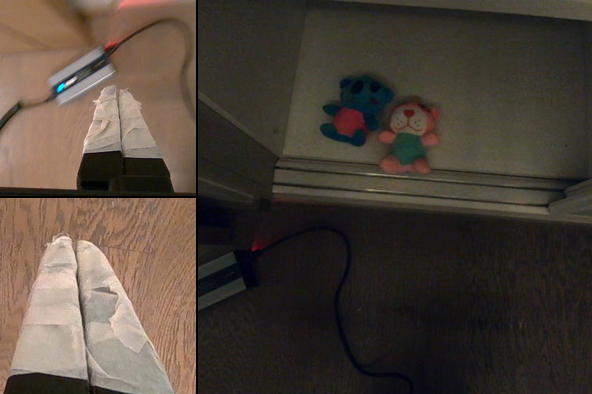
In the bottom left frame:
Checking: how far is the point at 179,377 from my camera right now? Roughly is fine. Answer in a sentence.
The depth of the point at 179,377 is 63 centimeters.

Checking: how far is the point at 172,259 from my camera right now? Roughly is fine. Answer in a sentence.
The depth of the point at 172,259 is 61 centimeters.

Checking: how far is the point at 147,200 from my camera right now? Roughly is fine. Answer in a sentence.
The depth of the point at 147,200 is 59 centimeters.

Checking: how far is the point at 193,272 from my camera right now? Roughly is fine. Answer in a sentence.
The depth of the point at 193,272 is 62 centimeters.

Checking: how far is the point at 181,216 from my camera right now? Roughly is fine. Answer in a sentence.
The depth of the point at 181,216 is 60 centimeters.

